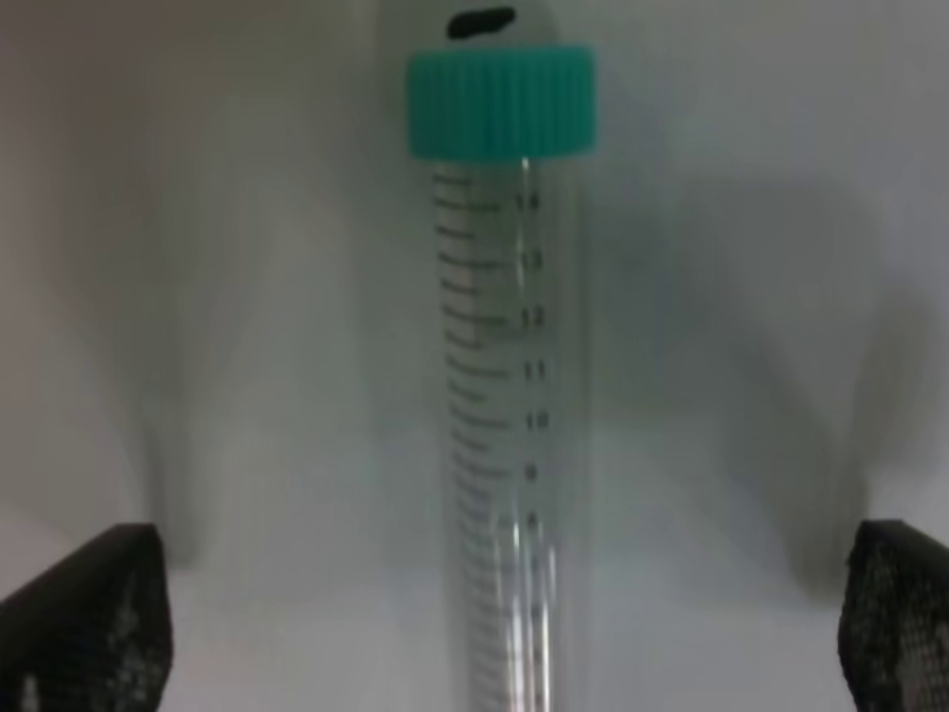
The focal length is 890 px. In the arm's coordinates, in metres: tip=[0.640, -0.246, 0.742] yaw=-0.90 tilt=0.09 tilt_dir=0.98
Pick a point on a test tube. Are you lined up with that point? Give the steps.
Test tube: pixel (504, 417)
Going straight down, the gripper lands at: (504, 535)
Offset right in the image ≈ 0.000 m
Offset up in the image ≈ 0.019 m
Image right, in the arm's axes = (cos(yaw), sin(yaw)) = (cos(-0.90), sin(-0.90)) = (0.622, -0.783)
Image up, in the arm's axes = (-sin(yaw), cos(yaw)) = (0.783, 0.622)
Move = offset right * image right + offset up * image up = 0.000 * (0.622, -0.783) + 0.019 * (0.783, 0.622) = (0.015, 0.012) m
New position = tip + move = (0.640, -0.246) + (0.015, 0.012) = (0.655, -0.234) m
Length of the move = sqrt(0.015^2 + 0.012^2) = 0.019 m
Lined up (within 0.02 m)? 0.019 < 0.02, so yes
